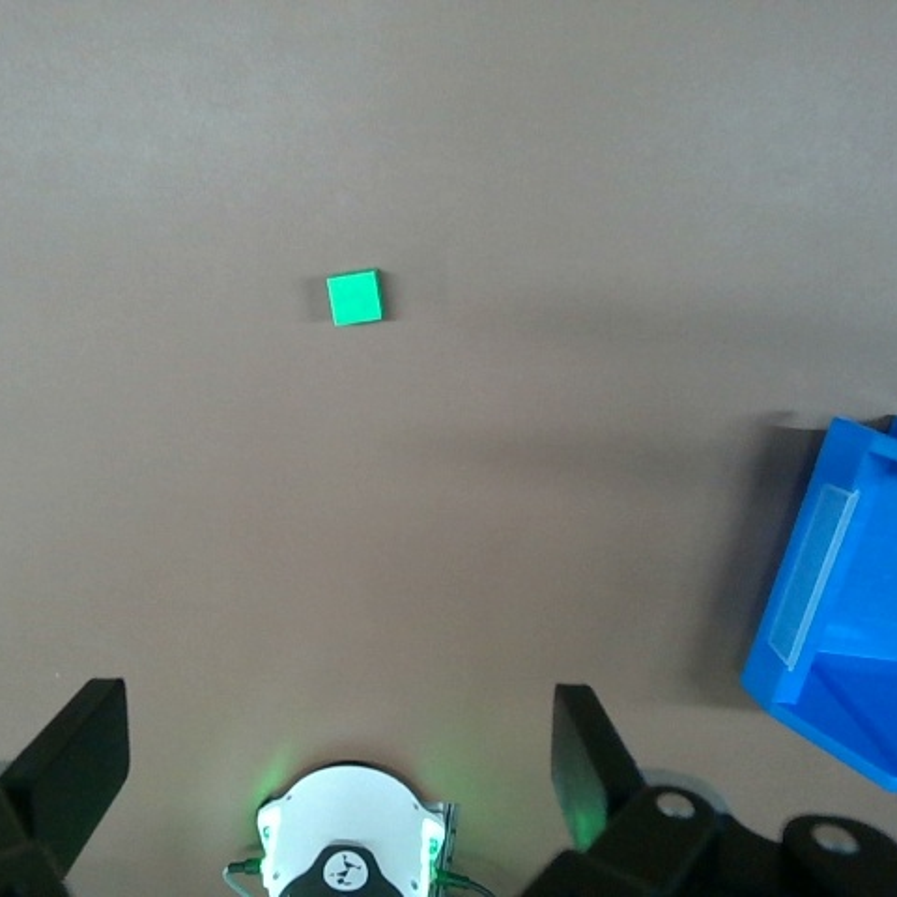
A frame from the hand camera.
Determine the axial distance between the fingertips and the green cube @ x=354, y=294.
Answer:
0.38 m
